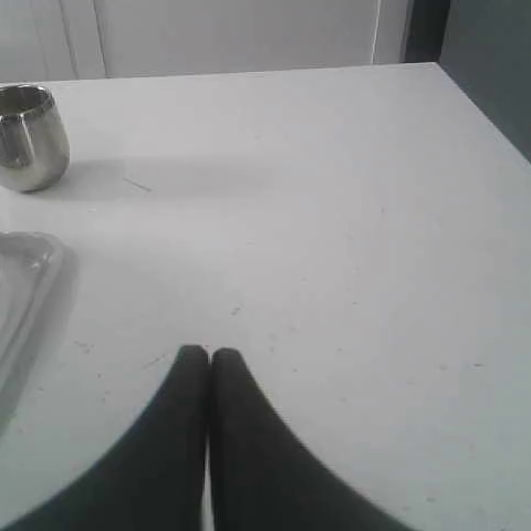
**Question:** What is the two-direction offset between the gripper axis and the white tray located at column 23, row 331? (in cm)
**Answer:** Shift 12.1 cm left and 10.6 cm down.

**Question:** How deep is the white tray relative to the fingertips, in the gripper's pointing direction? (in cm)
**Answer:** Close to 21.5 cm.

